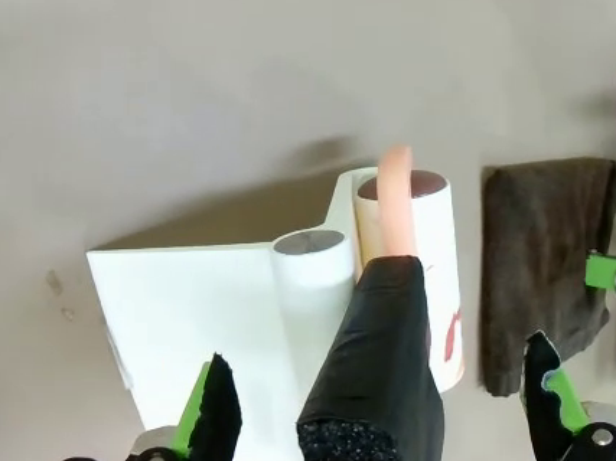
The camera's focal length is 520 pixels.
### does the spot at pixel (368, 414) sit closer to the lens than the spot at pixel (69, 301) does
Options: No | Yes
Yes

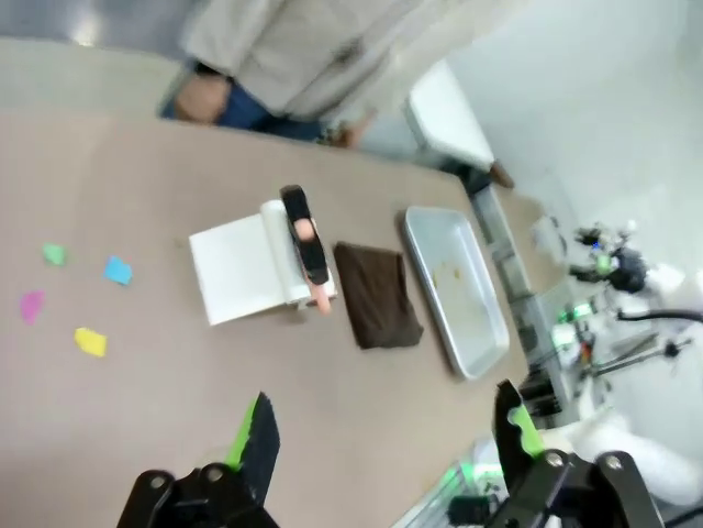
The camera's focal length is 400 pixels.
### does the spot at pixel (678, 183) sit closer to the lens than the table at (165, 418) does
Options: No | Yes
No

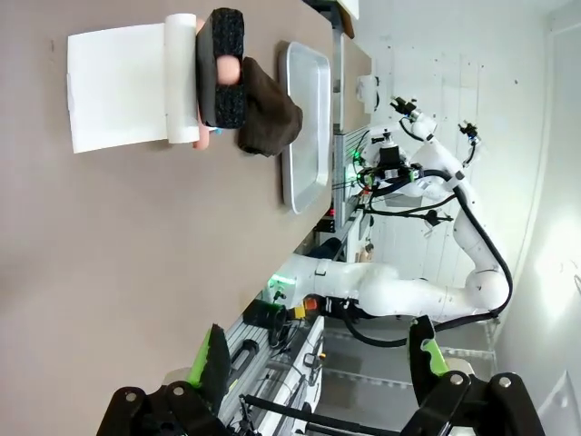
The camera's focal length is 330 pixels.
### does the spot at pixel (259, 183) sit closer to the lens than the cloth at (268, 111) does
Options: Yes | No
No

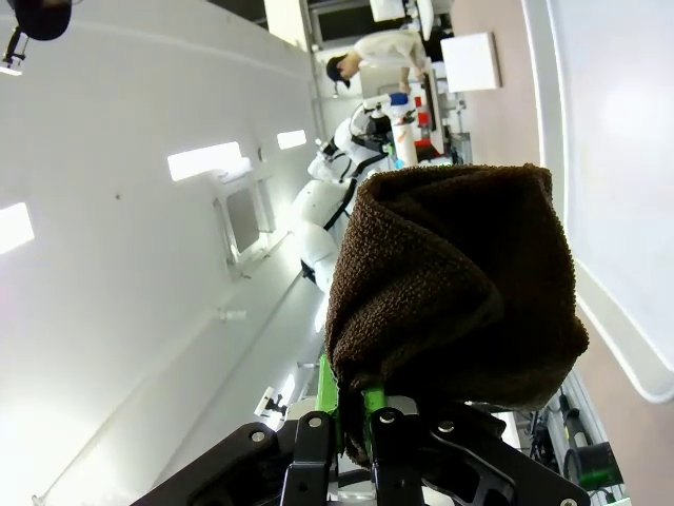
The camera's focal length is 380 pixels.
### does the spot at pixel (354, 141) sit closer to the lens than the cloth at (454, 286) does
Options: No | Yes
No

